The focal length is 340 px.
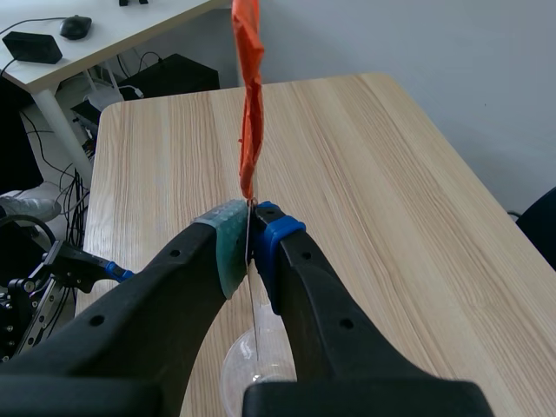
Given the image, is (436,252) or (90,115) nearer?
(436,252)

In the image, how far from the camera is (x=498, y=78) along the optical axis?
2.725ft

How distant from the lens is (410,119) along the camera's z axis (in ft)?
2.086

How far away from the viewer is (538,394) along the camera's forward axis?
353mm

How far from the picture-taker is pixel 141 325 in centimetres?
6.7

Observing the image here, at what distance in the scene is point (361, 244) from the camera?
1.528 feet

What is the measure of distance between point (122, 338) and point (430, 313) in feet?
1.361

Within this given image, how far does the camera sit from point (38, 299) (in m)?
0.331

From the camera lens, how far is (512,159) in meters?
0.929

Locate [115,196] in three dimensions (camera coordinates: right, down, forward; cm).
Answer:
(-25.2, -1.5, 50.9)

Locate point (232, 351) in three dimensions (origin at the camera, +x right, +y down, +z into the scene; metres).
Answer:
(-0.056, 0.160, 0.374)

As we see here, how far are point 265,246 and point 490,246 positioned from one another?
46.5 cm

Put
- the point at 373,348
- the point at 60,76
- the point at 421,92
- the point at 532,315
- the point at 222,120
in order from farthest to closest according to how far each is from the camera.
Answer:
the point at 421,92 > the point at 60,76 > the point at 222,120 > the point at 532,315 > the point at 373,348

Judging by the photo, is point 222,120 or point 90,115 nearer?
point 222,120

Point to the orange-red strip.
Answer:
(248, 95)

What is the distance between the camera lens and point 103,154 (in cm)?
56.6

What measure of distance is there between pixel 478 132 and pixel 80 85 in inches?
50.02

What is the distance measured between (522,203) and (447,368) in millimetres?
838
